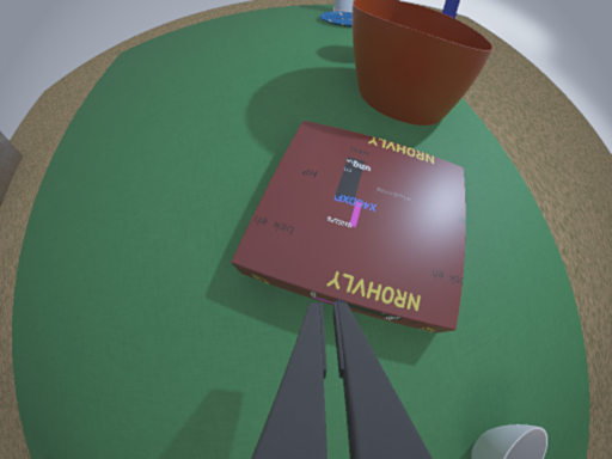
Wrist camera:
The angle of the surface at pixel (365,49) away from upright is 8 deg.
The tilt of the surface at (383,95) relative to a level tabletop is 77 deg.
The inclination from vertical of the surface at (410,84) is 10 deg.
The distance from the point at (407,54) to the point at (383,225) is 6.6 in.
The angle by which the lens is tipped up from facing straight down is 26 deg.
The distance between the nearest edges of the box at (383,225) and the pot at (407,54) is 2.7 in.
